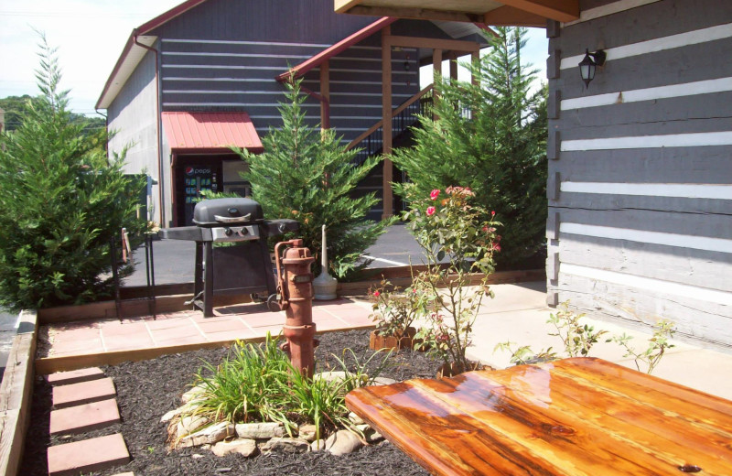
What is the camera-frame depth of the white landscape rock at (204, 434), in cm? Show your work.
Edges: (180, 446), (234, 425)
Actual size across the view: about 29.1 cm
Apparent size = sqrt((234 - 180)^2 + (446 - 425)^2) = 58 px
Focal length: about 690 px
Depth = focal length * actual size / apparent size = 690 * 29.1 / 58 = 346.2 cm
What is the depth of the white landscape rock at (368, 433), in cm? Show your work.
Edges: (356, 425), (379, 443)
Actual size across the view: about 15.0 cm
Apparent size = sqrt((379 - 356)^2 + (443 - 425)^2) = 29 px
Depth = focal length * actual size / apparent size = 690 * 15.0 / 29 = 356.9 cm
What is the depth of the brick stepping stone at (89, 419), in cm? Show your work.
Edges: (49, 424), (118, 410)
Actual size across the view: about 39.5 cm
Apparent size = sqrt((118 - 49)^2 + (424 - 410)^2) = 70 px
Depth = focal length * actual size / apparent size = 690 * 39.5 / 70 = 389.4 cm
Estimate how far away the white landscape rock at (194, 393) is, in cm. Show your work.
Edges: (180, 400), (204, 388)
Actual size across the view: about 15.9 cm
Apparent size = sqrt((204 - 180)^2 + (400 - 388)^2) = 27 px
Depth = focal length * actual size / apparent size = 690 * 15.9 / 27 = 406.3 cm
